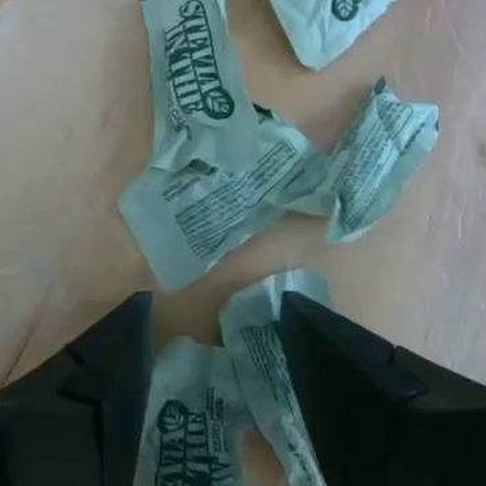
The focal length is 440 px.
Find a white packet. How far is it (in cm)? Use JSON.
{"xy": [251, 311], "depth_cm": 11.0}
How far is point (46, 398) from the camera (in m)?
0.060
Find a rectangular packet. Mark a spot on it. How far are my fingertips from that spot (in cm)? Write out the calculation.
Where the fingertips would meet: pixel (226, 316), depth ~ 10.9 cm
Rectangular packet: pixel (207, 128), depth ~ 10.7 cm
Ahead = object depth - fingertip depth = 10.7 - 10.9 = -0.2 cm
Right of the fingertips ~ -0.5 cm
Down from the fingertips ~ -4.6 cm
Total distance = sqrt(ahead**2 + right**2 + down**2) = sqrt((-0.2)**2 + (-0.5)**2 + (-4.6)**2) = 4.6 cm
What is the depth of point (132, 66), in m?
0.120
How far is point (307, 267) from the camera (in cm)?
11.6
